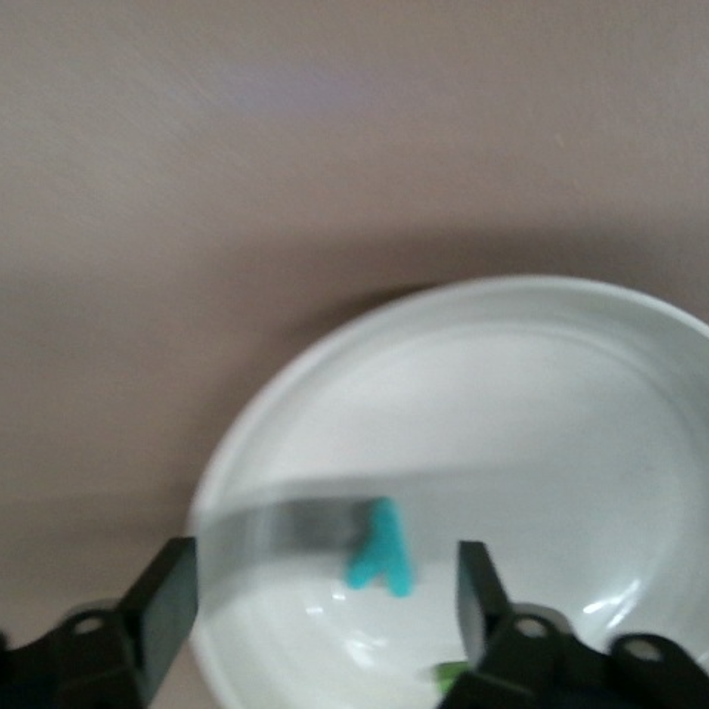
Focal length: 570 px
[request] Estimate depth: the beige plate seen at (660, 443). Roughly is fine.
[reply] Maybe 0.19 m.
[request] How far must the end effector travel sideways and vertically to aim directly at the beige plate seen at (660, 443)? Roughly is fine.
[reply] Adjust 0.11 m right and 0.03 m up.
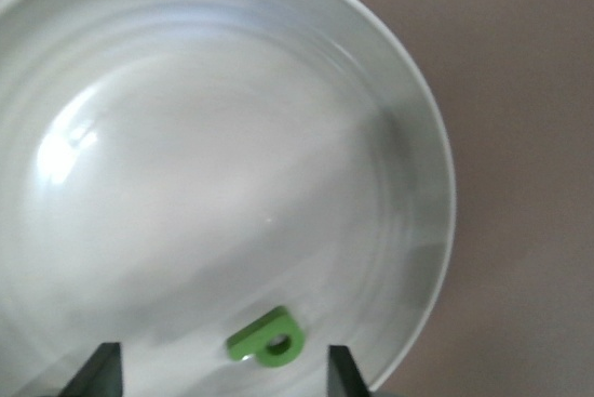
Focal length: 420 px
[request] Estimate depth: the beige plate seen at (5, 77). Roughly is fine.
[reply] Maybe 0.14 m.
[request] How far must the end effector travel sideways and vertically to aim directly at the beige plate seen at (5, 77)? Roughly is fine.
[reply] Adjust 0.07 m left and 0.11 m up.
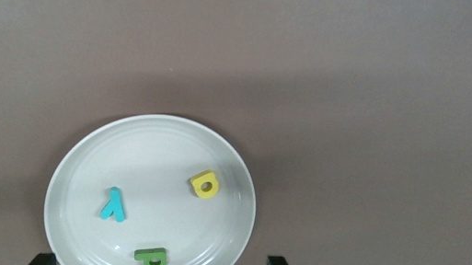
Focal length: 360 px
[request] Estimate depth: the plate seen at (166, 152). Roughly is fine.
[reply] Maybe 0.34 m.
